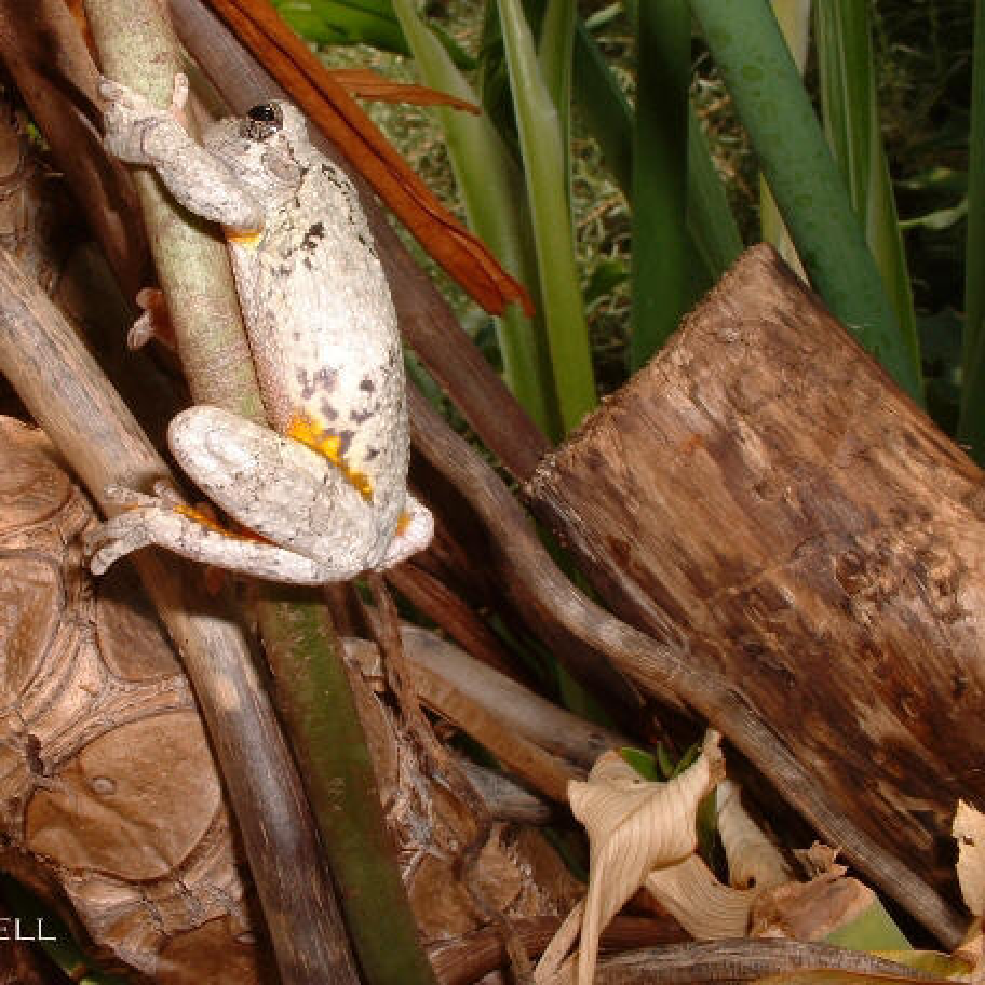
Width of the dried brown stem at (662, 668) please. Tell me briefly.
Approximately 6 millimeters.

